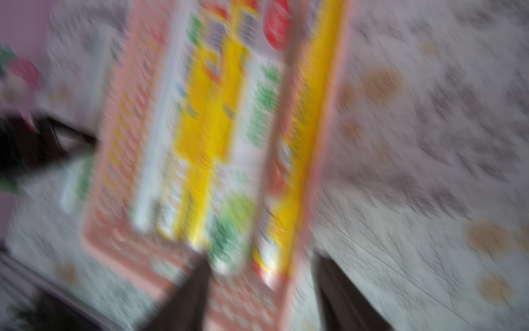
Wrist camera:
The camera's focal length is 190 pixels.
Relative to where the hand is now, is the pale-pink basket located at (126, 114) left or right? left
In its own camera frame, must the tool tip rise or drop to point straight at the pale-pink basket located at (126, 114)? up
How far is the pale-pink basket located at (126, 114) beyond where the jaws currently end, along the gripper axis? 180 millimeters
